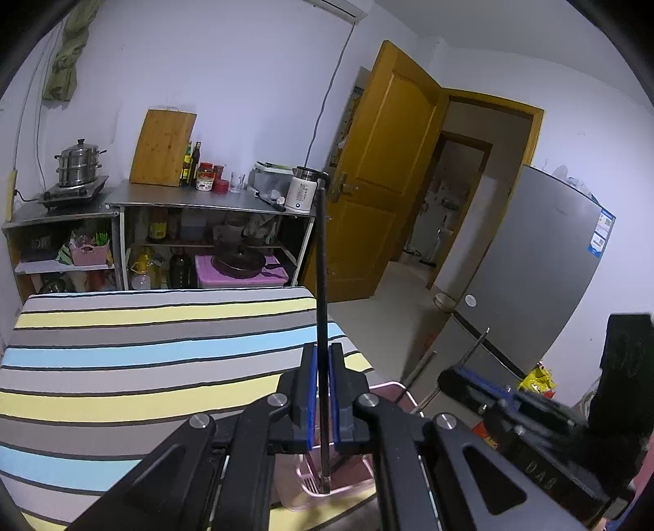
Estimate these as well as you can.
Query: Estimate how far the grey fridge near (x=531, y=269) lies from the pink plastic utensil basket near (x=292, y=485) in the physical scene. Measure in cm. Just the number.
Result: 108.4
Query: From the camera's point of view, is the open yellow door near (x=384, y=163) more than 100 centimetres away? Answer yes or no.
Result: Yes
Query: Work out which of the grey fridge near (x=531, y=269) and the pink plastic utensil basket near (x=292, y=485) is closer to the camera.
Result: pink plastic utensil basket
Query: Who's closer to the camera, the spot at pixel (x=146, y=408) or the striped tablecloth near (x=143, y=360)?
Result: spot at pixel (x=146, y=408)
Query: Quick one: depth of the spot at pixel (x=229, y=180)? Measure in cm. Just the number.
Result: 140.0
Query: Distance from camera to the spot at pixel (x=516, y=151) minus distance to the spot at pixel (x=247, y=100): what is it? Measure in cm. Just the number.
Result: 68.9
Query: Give the depth of the spot at pixel (x=256, y=331) relative to the camera. Measure in cm. Just the number.
Result: 49.3
Query: What depth would a depth sensor at the camera report for the spot at pixel (x=295, y=175)? Measure in cm. Just the number.
Result: 124.6
